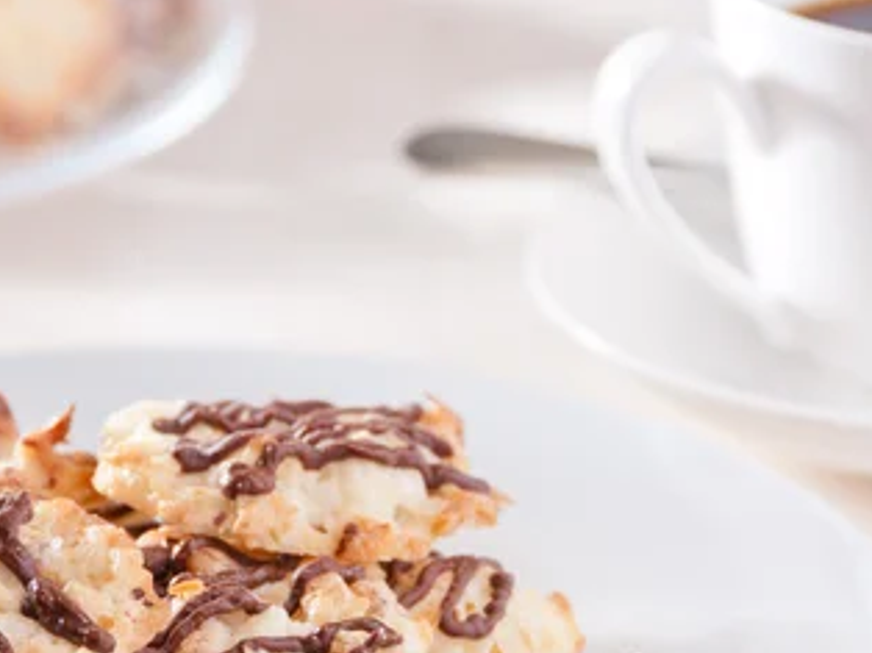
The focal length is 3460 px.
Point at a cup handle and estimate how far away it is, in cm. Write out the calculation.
Location: (640, 173)
Edges: (629, 40), (776, 345)
Span in the image = sqrt((776 - 629)**2 + (345 - 40)**2) = 339 px
Physical span ~ 5.9 cm
Depth = focal length * physical span / span in the image = 3460 * 5.9 / 339 = 60.2 cm
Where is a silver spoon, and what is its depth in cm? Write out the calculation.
Location: (512, 151)
Edges: (406, 145), (715, 168)
Span in the image = sqrt((715 - 406)**2 + (168 - 145)**2) = 310 px
Physical span ~ 6.5 cm
Depth = focal length * physical span / span in the image = 3460 * 6.5 / 310 = 72.5 cm
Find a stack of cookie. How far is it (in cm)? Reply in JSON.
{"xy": [131, 646], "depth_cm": 45.4}
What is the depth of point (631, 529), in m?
0.534
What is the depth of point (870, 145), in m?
0.573
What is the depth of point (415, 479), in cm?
49.7
